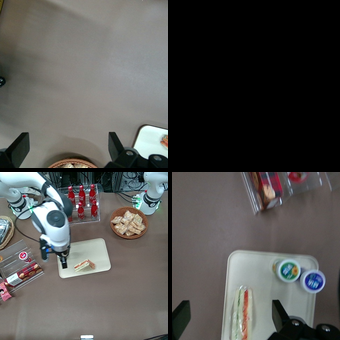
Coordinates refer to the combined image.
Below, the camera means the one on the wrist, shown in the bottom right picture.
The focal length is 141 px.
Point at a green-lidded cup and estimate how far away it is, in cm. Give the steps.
Position in the image: (289, 271)
Edges: (287, 259), (287, 282)
Size in pixels = 282 − 259 = 23 px
Actual size ≈ 5.7 cm
Depth = focal length × actual size ÷ size in pixels = 141 × 5.7 ÷ 23 = 34.9 cm
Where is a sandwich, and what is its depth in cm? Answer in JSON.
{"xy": [243, 313], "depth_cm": 37.1}
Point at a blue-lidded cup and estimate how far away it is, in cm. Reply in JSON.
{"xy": [312, 281], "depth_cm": 33.8}
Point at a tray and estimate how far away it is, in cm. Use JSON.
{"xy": [257, 265], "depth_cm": 42.3}
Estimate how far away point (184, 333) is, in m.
0.434
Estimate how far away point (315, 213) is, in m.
0.418
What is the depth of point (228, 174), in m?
0.419
